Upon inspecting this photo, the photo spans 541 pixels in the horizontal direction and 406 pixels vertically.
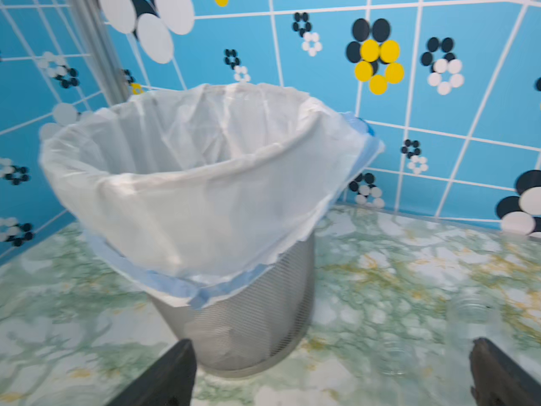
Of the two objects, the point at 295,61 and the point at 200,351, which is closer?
the point at 200,351

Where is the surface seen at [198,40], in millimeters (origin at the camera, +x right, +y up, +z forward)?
(-141, 315, 615)

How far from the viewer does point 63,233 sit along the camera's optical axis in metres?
0.678

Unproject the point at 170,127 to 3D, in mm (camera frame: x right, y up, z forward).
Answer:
(-121, 90, 385)

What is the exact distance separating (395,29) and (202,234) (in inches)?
17.24

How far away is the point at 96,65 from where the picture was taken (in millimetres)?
723

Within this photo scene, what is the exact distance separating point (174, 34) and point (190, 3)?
7.6 centimetres

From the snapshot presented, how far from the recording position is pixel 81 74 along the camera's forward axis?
2.307 feet

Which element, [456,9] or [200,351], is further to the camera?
[456,9]

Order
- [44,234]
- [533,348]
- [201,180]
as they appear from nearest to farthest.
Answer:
1. [201,180]
2. [533,348]
3. [44,234]

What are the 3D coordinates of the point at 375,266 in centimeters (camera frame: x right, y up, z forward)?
(18.5, -10.2, 46.8)

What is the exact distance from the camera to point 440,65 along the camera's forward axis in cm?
41.7

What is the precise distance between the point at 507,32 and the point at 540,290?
0.372 meters

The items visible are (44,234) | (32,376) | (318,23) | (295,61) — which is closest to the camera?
(32,376)

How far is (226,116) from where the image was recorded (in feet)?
1.273

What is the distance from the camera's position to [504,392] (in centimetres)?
6.5

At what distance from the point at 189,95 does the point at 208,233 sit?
227mm

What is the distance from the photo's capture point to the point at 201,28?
598mm

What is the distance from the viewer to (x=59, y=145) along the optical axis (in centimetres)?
28.1

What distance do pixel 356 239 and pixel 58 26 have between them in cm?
71.6

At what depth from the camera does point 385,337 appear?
0.369 m

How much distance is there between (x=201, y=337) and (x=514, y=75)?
0.546 m

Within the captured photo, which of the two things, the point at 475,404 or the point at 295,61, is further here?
the point at 295,61
